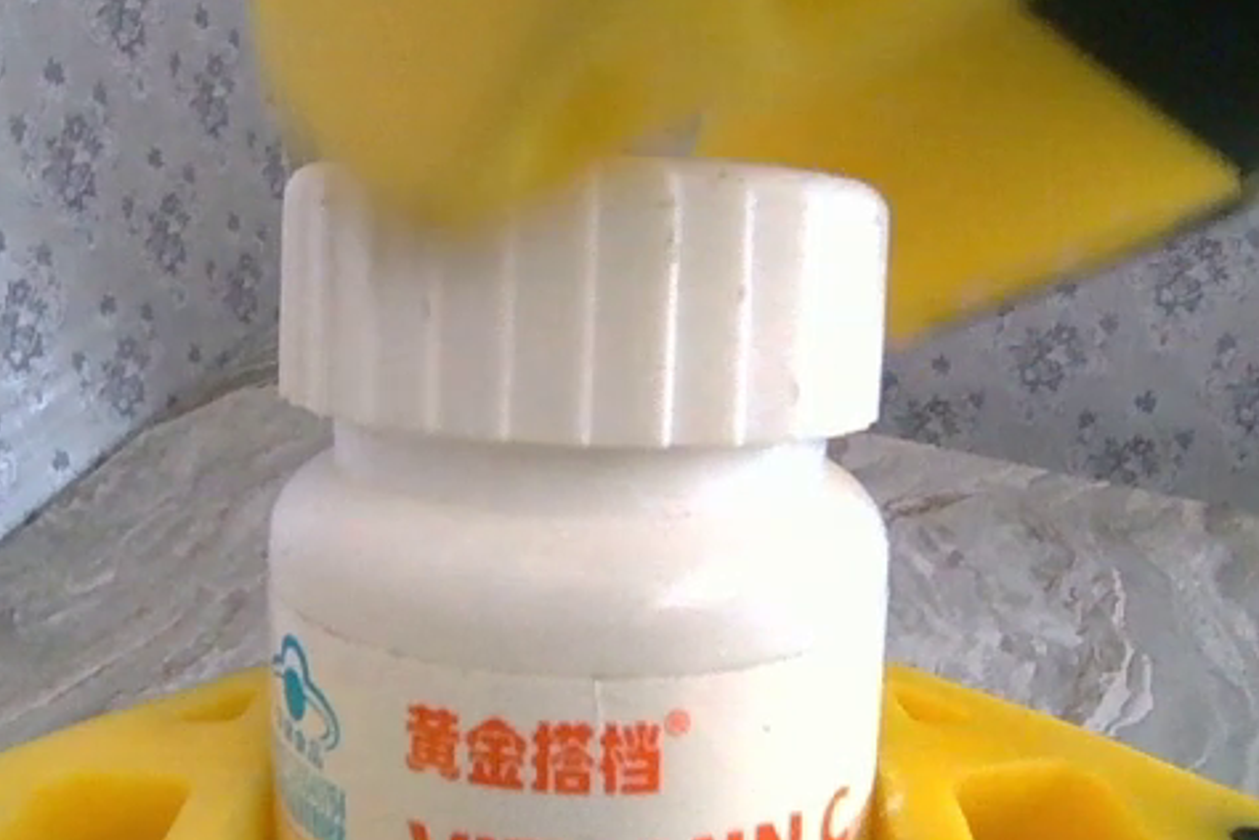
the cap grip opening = 1.4 centimeters
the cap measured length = 3.8 centimeters
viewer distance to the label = 5.8 centimeters
